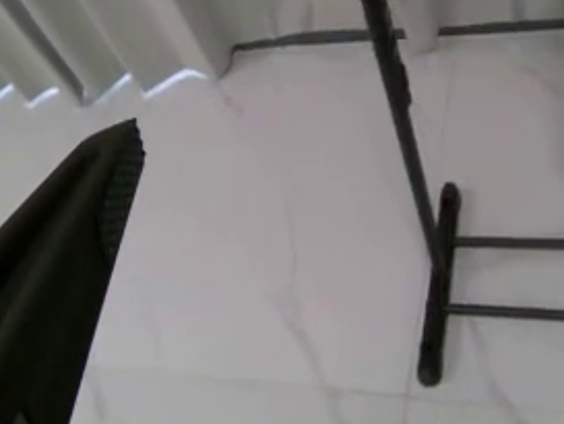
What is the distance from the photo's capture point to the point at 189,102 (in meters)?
1.776

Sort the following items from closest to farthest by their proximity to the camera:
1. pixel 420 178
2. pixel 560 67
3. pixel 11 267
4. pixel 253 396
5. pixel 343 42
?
1. pixel 11 267
2. pixel 420 178
3. pixel 253 396
4. pixel 560 67
5. pixel 343 42

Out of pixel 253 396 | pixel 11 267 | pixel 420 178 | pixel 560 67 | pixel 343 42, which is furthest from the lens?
pixel 343 42

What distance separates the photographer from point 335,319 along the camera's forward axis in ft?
4.196

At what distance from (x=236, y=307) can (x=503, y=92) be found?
29.59 inches

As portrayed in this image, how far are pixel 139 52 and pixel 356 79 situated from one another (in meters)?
0.580

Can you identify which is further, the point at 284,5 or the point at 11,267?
the point at 284,5

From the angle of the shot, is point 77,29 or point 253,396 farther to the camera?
point 77,29

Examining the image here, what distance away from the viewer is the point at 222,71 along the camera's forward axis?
1799 mm

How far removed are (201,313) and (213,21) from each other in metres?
0.782

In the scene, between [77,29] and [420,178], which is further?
[77,29]

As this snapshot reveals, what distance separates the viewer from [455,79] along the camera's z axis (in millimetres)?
1539

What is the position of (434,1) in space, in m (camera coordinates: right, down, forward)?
(0.367, -0.504, 1.555)

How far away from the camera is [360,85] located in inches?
63.89

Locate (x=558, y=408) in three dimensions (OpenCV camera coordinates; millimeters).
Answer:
(442, 313, 1062)

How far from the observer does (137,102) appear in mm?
1840

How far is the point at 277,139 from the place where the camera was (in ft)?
5.243

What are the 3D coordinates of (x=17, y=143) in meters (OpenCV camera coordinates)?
(-0.704, -0.187, 1.869)

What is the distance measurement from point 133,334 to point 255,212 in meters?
0.351

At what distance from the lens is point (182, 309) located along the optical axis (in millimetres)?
1405

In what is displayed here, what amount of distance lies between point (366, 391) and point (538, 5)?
977 mm

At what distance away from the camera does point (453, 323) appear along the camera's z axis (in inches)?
47.26

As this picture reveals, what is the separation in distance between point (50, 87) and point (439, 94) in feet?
3.632
